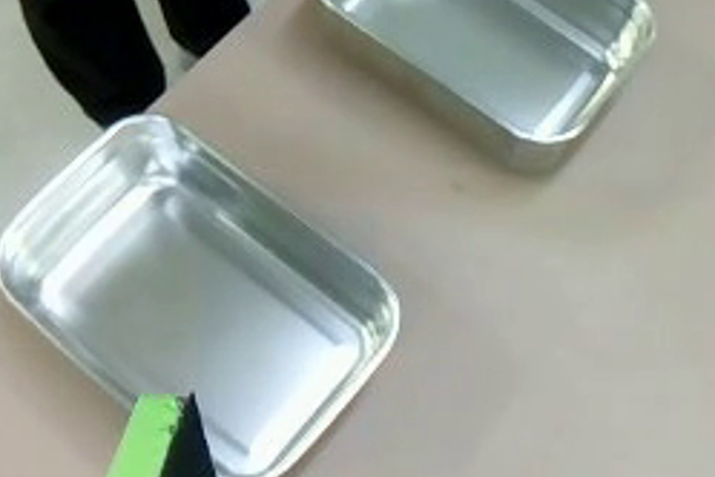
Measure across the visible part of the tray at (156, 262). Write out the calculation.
Actual span ≈ 12.8 cm
Edges: (117, 394), (270, 196)
Span in pixels = √((270 - 117)² + (394 - 196)²) = 250 px
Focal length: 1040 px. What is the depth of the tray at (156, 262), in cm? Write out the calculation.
Distance from the camera = focal length · actual span / span in pixels = 1040 · 12.8 / 250 = 53.2 cm
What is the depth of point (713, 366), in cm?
55.5
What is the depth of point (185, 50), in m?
1.611
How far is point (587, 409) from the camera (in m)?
0.537
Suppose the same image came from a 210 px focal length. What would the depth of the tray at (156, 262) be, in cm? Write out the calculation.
Distance from the camera = focal length · actual span / span in pixels = 210 · 12.8 / 250 = 10.8 cm
